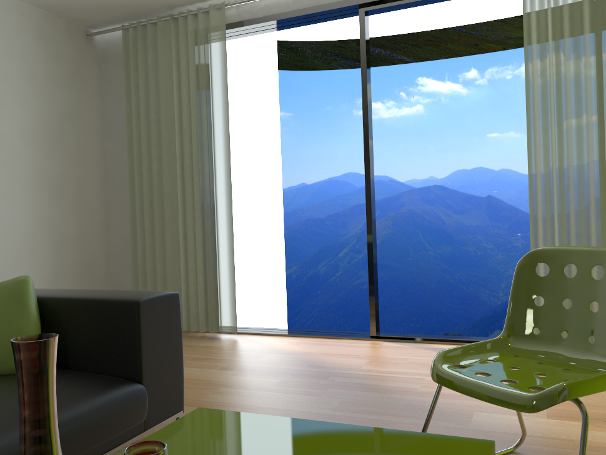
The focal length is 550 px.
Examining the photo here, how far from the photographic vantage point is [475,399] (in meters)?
2.63

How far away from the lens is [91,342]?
2.02 m

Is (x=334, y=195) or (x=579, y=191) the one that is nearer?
(x=579, y=191)

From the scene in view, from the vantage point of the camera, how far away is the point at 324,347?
3855 mm

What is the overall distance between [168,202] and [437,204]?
6416 mm

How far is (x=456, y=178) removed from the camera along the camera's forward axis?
9.79m

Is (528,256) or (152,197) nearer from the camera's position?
(528,256)

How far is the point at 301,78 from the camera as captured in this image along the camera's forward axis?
10.2m

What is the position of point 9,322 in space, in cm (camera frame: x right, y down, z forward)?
(-104, 33, 195)

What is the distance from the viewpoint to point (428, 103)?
9.91 metres

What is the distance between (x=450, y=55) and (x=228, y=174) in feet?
22.5

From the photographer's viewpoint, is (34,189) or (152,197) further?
(152,197)

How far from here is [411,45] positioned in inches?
393

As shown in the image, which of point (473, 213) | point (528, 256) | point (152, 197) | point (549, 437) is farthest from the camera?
point (473, 213)

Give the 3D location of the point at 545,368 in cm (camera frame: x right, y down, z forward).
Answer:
(72, 42, 165)

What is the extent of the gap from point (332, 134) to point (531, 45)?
22.4ft

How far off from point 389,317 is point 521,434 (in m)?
8.20

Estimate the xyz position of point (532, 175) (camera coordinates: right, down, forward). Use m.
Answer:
(1.45, -0.32, 3.50)

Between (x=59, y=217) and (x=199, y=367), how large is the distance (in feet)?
6.38

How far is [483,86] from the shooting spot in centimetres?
959

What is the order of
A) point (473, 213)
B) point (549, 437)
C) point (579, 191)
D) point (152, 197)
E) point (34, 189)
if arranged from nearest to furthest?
point (549, 437) → point (579, 191) → point (34, 189) → point (152, 197) → point (473, 213)

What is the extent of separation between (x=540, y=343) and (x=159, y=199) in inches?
135

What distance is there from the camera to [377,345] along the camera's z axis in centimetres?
384
